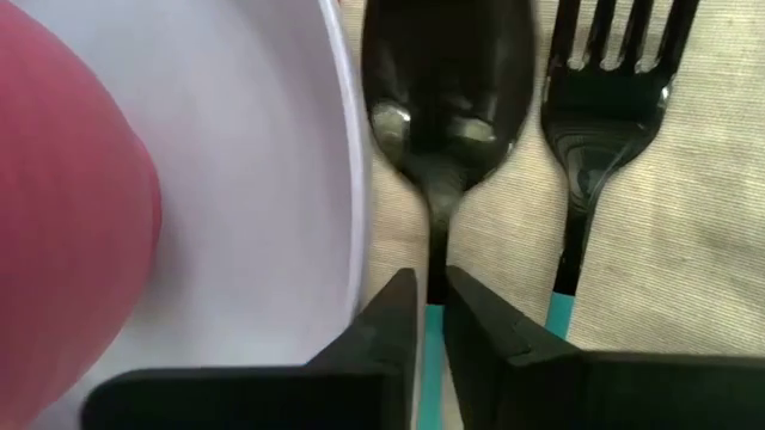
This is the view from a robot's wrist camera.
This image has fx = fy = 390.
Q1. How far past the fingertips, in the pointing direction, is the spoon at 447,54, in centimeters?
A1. 0.7

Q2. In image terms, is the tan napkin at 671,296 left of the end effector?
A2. No.

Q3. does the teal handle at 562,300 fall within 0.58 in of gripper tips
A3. No.

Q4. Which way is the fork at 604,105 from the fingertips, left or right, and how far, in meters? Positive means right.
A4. +0.040

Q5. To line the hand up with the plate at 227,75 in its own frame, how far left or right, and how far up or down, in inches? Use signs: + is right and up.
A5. [-2.6, +2.1]

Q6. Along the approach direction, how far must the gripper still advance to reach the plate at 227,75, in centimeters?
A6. 4.2

